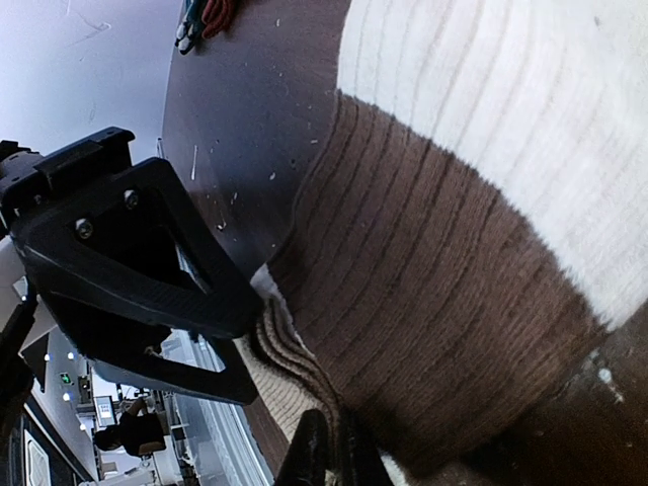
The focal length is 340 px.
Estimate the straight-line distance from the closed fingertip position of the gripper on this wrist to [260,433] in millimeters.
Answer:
109

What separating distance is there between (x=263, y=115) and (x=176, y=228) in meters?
0.065

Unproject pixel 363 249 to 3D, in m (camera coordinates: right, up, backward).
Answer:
(0.009, -0.002, -0.086)

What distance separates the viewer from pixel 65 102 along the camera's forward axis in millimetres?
482

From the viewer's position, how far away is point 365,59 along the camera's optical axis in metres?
0.078

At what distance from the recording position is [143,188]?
11.0cm

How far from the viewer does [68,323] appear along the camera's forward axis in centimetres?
10.7

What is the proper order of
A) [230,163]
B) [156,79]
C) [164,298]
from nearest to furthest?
1. [164,298]
2. [230,163]
3. [156,79]

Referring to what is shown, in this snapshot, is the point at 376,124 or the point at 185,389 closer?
the point at 376,124

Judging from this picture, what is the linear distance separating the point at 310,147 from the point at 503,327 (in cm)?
8.1

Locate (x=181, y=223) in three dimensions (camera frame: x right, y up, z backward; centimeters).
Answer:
(-4.9, 0.6, -10.8)

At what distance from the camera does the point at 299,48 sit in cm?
11.4

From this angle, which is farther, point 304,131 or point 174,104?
point 174,104

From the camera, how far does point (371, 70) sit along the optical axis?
7.7cm

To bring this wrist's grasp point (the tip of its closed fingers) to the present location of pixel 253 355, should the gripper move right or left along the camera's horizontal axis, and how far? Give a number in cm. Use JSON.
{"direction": "left", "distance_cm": 2.7}

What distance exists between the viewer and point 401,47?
6.6 cm

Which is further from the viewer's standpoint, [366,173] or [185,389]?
[185,389]

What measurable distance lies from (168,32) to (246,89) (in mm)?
490

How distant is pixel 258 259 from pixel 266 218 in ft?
0.072

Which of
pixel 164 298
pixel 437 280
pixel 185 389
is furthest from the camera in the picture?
pixel 185 389

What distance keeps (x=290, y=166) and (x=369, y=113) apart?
48 millimetres

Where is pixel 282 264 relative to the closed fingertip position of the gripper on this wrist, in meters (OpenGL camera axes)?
(-0.017, 0.047, -0.021)

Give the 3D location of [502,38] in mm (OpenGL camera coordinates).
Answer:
(29, 33, -45)

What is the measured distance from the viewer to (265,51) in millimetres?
140

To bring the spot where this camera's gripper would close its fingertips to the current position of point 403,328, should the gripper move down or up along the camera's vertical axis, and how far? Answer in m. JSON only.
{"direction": "up", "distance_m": 0.035}

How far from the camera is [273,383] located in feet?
0.341

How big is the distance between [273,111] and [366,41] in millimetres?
67
